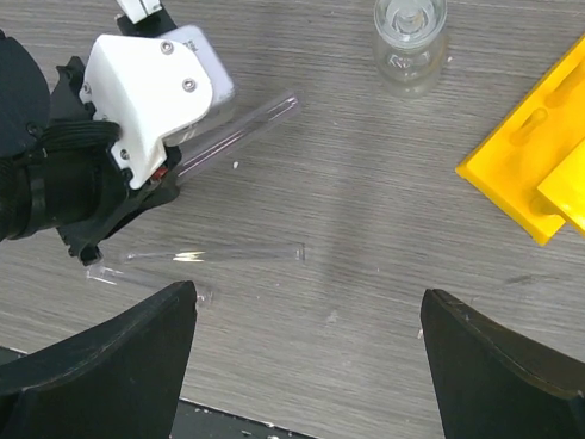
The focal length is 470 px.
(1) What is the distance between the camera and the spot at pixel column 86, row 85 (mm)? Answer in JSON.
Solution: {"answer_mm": 236}
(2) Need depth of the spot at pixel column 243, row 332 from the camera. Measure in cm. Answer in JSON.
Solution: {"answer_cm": 35.7}
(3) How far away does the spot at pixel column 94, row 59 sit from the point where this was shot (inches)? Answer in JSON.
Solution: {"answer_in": 8.5}
